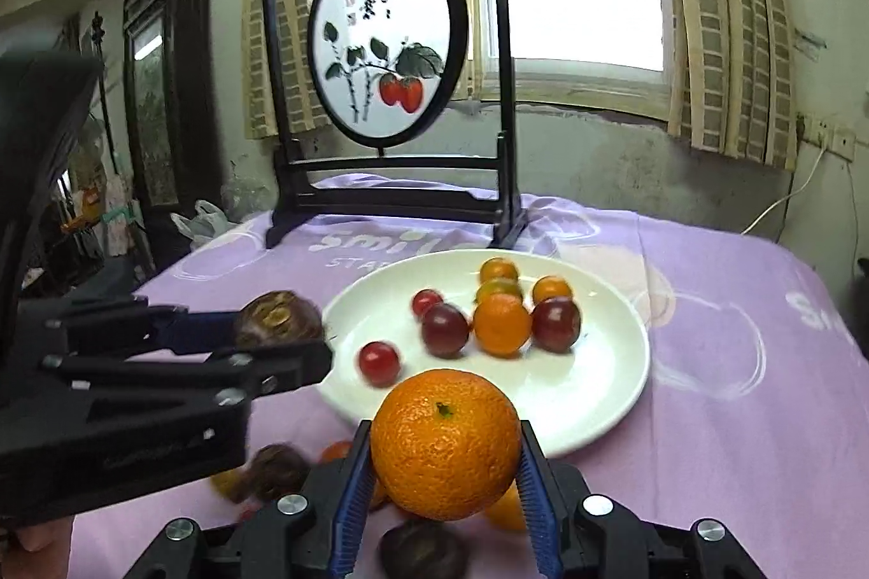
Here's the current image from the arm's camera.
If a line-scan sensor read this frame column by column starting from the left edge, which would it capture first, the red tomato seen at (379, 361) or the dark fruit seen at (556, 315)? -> the red tomato
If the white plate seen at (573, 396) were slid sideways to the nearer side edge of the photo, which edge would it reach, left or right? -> right
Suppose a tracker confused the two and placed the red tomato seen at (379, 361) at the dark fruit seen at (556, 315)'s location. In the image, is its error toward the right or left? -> right
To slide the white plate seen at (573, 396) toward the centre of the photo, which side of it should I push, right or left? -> right
